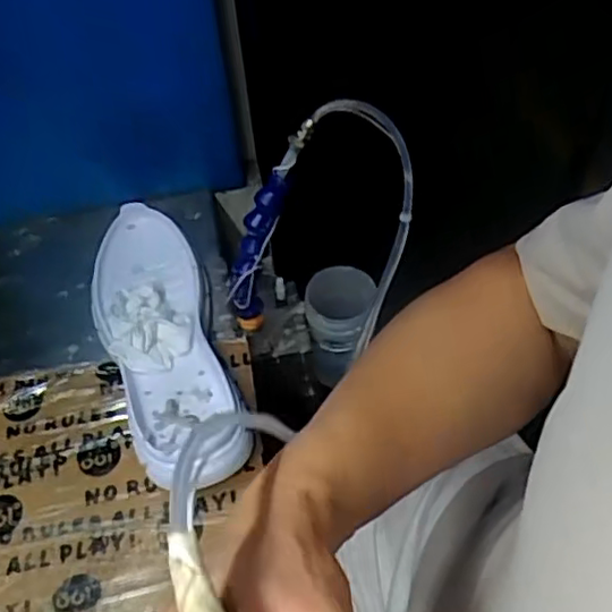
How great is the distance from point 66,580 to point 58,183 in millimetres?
381

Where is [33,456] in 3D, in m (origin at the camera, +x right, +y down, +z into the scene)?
(-0.218, 0.120, 0.567)

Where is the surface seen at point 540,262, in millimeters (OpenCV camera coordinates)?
(117, -22, 363)

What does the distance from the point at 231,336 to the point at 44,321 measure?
0.18 meters

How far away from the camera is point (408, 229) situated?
22.65 inches

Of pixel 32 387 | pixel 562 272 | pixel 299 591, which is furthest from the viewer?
pixel 32 387

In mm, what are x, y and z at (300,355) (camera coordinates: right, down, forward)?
(-5, 48, 693)

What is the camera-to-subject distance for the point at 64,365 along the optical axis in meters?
0.62

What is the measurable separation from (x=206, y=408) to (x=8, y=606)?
7.71 inches

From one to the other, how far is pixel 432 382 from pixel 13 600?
351 millimetres

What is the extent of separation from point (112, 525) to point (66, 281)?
256mm

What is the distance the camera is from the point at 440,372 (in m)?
0.36

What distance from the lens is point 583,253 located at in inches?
12.27

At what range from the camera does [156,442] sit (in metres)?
0.53

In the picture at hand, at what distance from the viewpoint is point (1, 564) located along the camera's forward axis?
20.26 inches

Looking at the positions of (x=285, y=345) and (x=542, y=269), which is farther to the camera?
(x=285, y=345)

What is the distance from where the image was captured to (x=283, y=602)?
0.772 ft

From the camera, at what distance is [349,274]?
733mm

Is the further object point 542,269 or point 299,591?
point 542,269

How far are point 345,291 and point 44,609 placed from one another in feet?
1.34

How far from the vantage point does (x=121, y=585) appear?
502 millimetres

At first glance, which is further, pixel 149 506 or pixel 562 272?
pixel 149 506

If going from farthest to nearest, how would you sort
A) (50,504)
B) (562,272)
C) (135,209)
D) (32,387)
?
(135,209)
(32,387)
(50,504)
(562,272)
